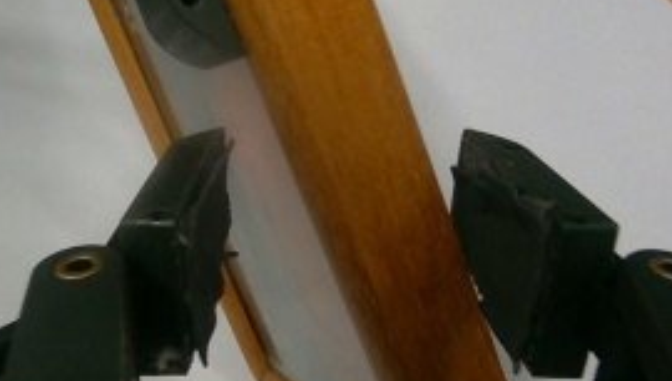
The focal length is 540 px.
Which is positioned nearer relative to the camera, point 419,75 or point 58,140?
point 58,140

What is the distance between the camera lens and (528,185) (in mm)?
83

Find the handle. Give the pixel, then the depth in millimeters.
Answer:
(322,61), 75 millimeters

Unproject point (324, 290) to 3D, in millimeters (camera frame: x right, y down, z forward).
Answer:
(-2, 17, 97)

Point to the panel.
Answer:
(252, 188)

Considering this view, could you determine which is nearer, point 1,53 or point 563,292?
point 563,292

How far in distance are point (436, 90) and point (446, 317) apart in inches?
9.16

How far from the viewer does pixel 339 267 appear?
86 millimetres

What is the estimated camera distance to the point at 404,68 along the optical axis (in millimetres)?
312

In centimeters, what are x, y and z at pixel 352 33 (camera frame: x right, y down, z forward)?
(0.2, -2.2, 7.6)

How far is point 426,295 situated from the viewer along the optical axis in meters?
0.087

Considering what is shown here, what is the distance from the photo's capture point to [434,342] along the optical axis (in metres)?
0.089

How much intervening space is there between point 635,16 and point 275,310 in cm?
33.0

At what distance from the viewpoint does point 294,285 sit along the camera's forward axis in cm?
12.6

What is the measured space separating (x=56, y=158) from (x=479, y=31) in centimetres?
25.4

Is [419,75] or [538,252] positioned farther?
[419,75]

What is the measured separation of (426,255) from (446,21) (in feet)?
0.929

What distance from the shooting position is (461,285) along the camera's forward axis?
0.090m

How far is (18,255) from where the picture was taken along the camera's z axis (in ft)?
0.728
